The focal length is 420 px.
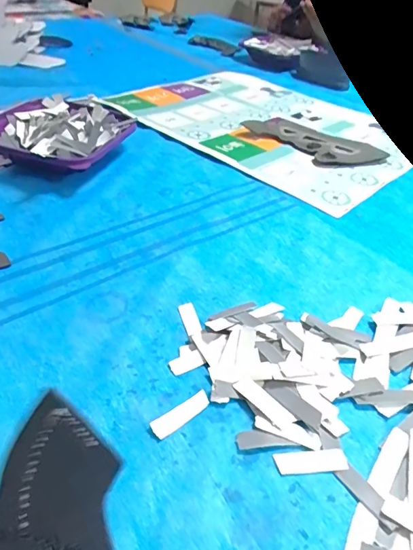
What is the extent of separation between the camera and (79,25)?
71.5 centimetres

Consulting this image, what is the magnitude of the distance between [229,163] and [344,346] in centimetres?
29.6

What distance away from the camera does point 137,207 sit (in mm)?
470

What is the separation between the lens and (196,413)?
29.7cm

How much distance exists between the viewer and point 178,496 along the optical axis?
0.846ft

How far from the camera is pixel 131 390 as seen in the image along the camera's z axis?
0.31 m

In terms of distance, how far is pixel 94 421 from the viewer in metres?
0.29

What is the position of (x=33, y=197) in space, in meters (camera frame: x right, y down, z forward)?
(-0.190, -0.085, 0.459)

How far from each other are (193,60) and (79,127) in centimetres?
44.2

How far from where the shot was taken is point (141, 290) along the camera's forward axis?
0.38 m

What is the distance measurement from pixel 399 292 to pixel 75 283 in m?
0.30

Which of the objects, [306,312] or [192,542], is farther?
[306,312]

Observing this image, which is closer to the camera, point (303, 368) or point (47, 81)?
point (303, 368)

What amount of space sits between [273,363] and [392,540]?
0.13 meters

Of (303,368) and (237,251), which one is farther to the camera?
(237,251)

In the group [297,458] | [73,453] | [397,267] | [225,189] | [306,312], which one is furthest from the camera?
[225,189]

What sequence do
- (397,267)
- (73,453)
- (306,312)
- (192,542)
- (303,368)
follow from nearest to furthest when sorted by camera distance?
1. (73,453)
2. (192,542)
3. (303,368)
4. (306,312)
5. (397,267)

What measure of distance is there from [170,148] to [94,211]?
0.524ft

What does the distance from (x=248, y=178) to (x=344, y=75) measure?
393 mm

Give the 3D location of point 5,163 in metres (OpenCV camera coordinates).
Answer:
(-0.235, -0.131, 0.487)

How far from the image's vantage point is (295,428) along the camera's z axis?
0.948 ft

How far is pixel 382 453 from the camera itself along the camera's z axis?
0.28 meters

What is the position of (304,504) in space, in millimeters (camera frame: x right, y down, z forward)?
(61, 142, 257)
